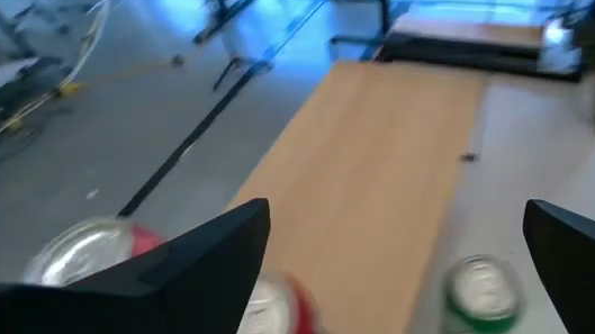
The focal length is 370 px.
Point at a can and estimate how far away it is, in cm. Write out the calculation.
Location: (480, 309)
Edges: (444, 303), (521, 303)
Size in the image = 521 - 444 = 77 px
Real size ≈ 5.8 cm
Distance from the camera = focal length · real size / size in the image = 370 · 5.8 / 77 = 27.9 cm
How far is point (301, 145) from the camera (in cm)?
39.3
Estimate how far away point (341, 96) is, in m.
0.439
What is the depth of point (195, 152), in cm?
191.2
